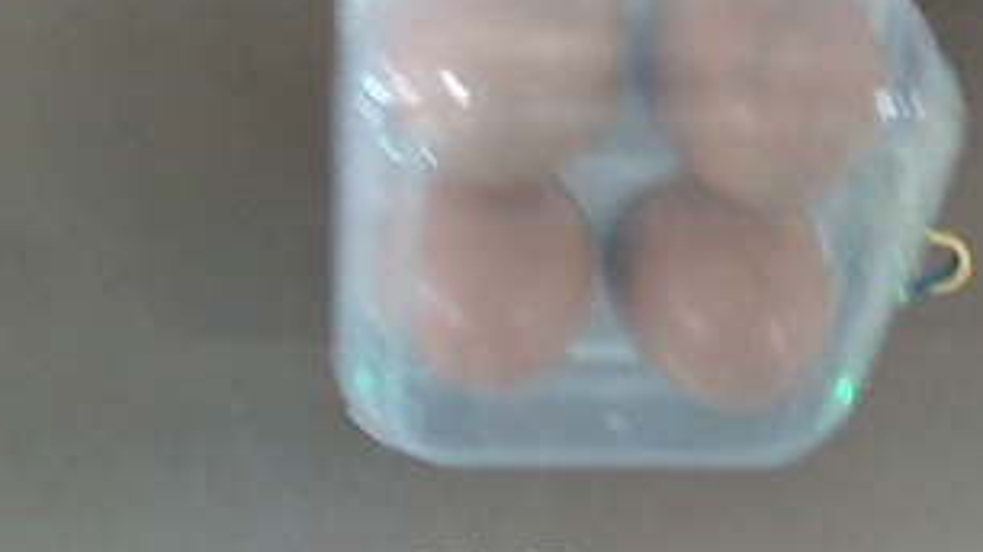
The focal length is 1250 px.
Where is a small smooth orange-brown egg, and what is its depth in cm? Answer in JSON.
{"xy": [769, 43], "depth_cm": 22.3}
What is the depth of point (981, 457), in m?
0.34
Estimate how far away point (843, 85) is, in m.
0.22
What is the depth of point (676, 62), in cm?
22.6
